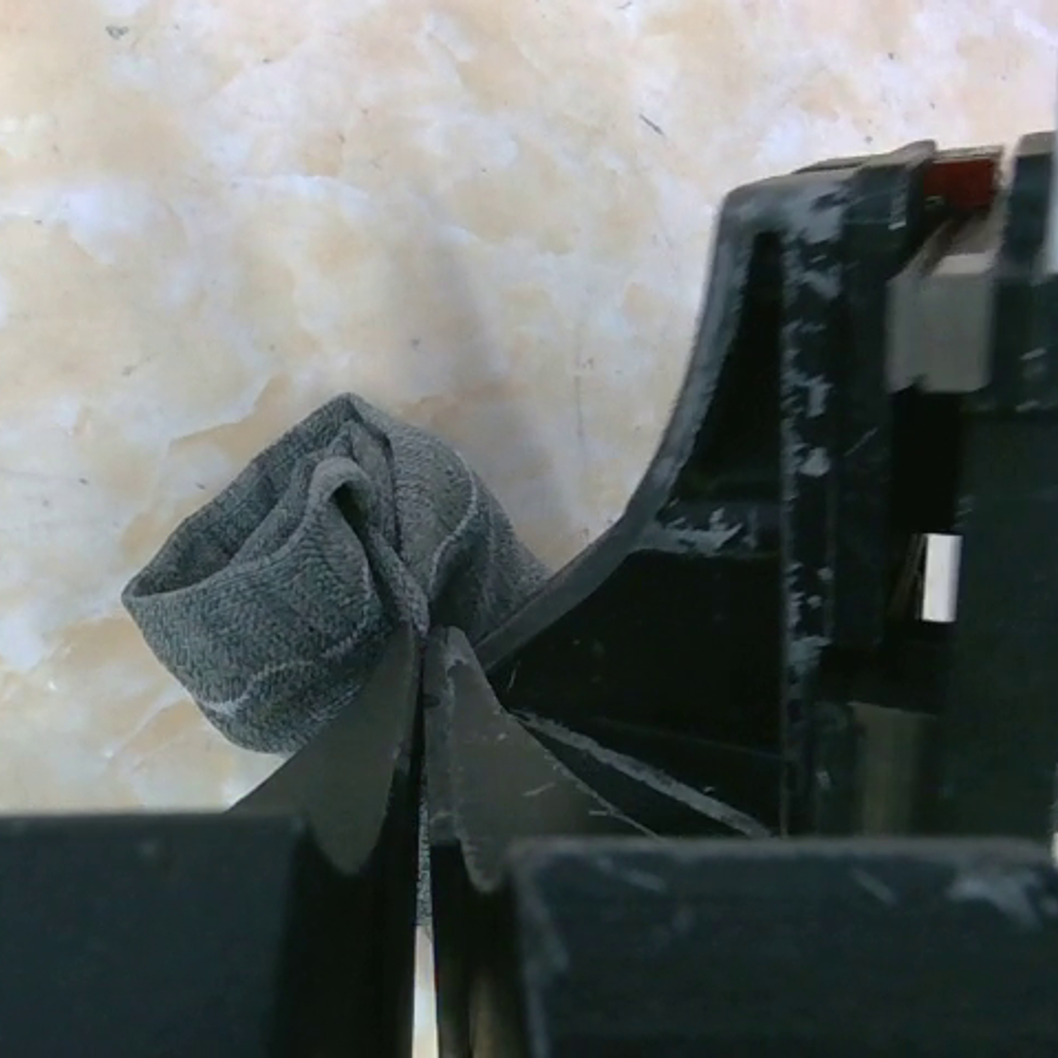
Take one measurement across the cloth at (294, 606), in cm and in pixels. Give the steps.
Actual size ≈ 5.8 cm
Edges: (188, 691), (467, 468)
Size in the image = sqrt((467 - 188)^2 + (691 - 468)^2) = 357 px
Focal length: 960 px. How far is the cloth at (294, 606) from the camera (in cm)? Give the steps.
Distance = focal length * actual size / size in the image = 960 * 5.8 / 357 = 15.6 cm
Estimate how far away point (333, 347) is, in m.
0.210
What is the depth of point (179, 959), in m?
0.031
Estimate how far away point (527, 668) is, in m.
0.143
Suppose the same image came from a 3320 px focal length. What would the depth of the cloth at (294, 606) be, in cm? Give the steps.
Distance = focal length * actual size / size in the image = 3320 * 5.8 / 357 = 53.9 cm
